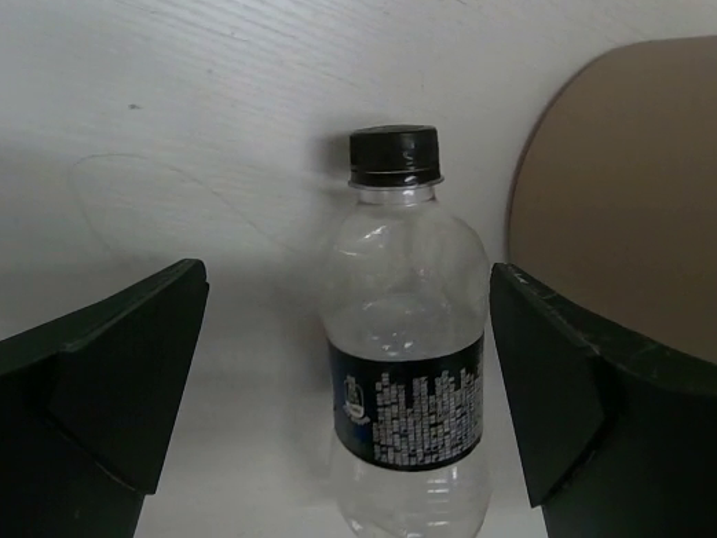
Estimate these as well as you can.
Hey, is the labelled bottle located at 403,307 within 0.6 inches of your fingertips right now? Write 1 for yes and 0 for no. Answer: 0
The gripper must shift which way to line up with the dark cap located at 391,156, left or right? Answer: Right
